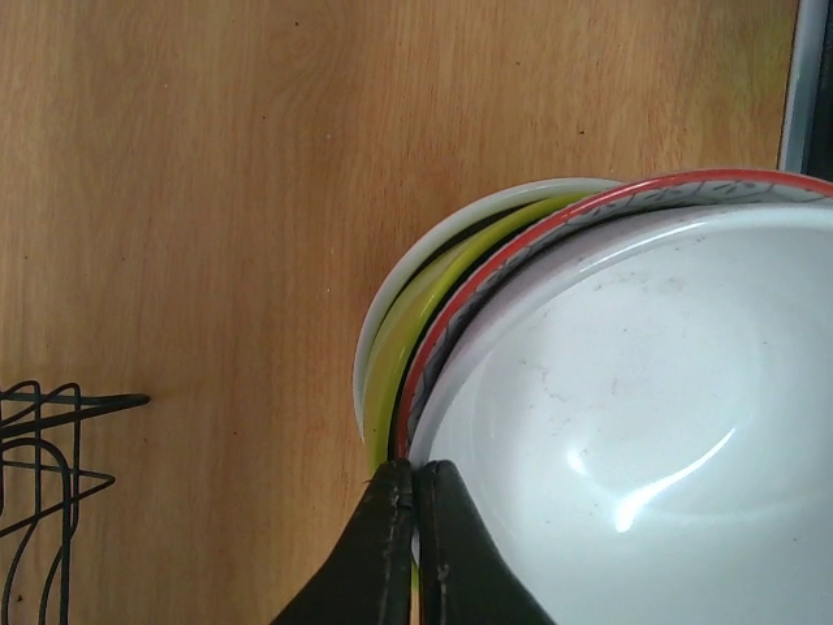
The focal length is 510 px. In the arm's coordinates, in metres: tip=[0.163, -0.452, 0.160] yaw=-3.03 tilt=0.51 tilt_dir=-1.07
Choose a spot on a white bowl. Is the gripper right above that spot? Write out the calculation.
White bowl: pixel (629, 410)
Going straight down, the gripper lands at: (415, 489)
Offset right in the image ≈ 0.046 m
Offset up in the image ≈ 0.008 m
Image right, in the arm's axes = (cos(yaw), sin(yaw)) = (cos(-3.03), sin(-3.03)) = (-0.994, -0.111)
Image up, in the arm's axes = (-sin(yaw), cos(yaw)) = (0.111, -0.994)
Move = offset right × image right + offset up × image up = 0.046 × (-0.994, -0.111) + 0.008 × (0.111, -0.994) = (-0.045, -0.013) m
Goal = tip + move = (0.163, -0.452) + (-0.045, -0.013) = (0.118, -0.465) m
Length of the move = √((-0.045)² + (-0.013)²) = 0.047 m
Lined up (within 0.02 m)? 0.047 ≥ 0.02, so no
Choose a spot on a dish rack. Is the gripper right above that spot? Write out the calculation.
Dish rack: pixel (39, 417)
Going straight down, the gripper lands at: (415, 489)
Offset right in the image ≈ -0.256 m
Offset up in the image ≈ -0.029 m (measured in the arm's xy plane; from this camera angle, the point appears above the landing spot)
Image right, in the arm's axes = (cos(yaw), sin(yaw)) = (cos(-3.03), sin(-3.03)) = (-0.994, -0.111)
Image up, in the arm's axes = (-sin(yaw), cos(yaw)) = (0.111, -0.994)
Move = offset right × image right + offset up × image up = -0.256 × (-0.994, -0.111) + (-0.029) × (0.111, -0.994) = (0.251, 0.057) m
Goal = tip + move = (0.163, -0.452) + (0.251, 0.057) = (0.414, -0.395) m
Length of the move = √(0.251² + 0.057²) = 0.257 m
Lined up (within 0.02 m)? 0.257 ≥ 0.02, so no
